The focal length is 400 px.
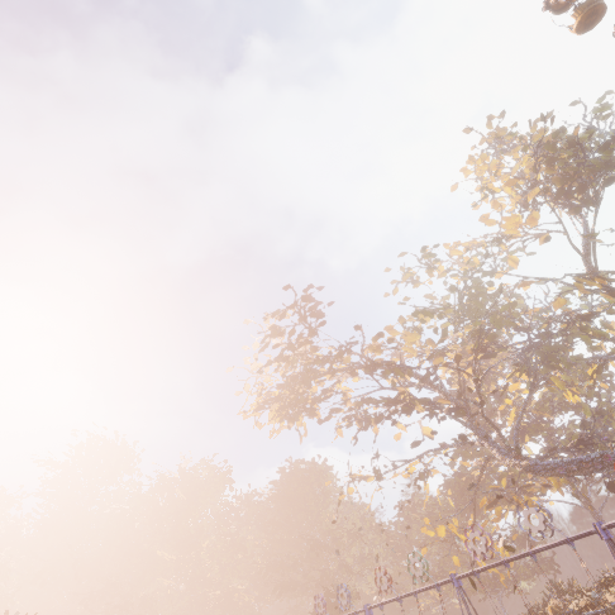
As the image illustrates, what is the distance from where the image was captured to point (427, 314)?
922 inches

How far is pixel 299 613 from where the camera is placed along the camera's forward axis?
2912 inches

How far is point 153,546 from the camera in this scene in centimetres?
6164

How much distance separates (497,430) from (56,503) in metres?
77.7

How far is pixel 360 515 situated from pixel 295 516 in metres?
12.0

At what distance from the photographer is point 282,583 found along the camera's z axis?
5481 cm

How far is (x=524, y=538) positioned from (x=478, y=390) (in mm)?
36654

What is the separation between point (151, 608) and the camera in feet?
180

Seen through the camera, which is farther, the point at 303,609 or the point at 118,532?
the point at 303,609

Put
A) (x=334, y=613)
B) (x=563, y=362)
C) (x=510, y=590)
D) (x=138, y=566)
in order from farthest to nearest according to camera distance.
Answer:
(x=138, y=566) → (x=510, y=590) → (x=334, y=613) → (x=563, y=362)

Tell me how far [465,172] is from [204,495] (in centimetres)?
6737

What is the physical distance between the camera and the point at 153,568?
200ft

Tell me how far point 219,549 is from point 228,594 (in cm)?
1291

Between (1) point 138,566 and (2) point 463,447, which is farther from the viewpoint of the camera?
(1) point 138,566

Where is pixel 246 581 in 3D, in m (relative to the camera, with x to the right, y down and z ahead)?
(-11.61, 50.01, 74.37)

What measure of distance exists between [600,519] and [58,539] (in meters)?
71.9

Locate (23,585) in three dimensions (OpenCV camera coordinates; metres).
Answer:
(-41.91, 40.80, 56.69)

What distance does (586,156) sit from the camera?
27821 millimetres

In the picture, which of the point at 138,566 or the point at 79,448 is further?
the point at 79,448

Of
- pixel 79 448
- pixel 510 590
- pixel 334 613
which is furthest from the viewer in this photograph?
pixel 79 448

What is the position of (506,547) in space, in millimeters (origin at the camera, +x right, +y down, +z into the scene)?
(6140, 7495, 13508)

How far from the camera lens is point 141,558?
2392 inches

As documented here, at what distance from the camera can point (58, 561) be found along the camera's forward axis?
57.9 meters
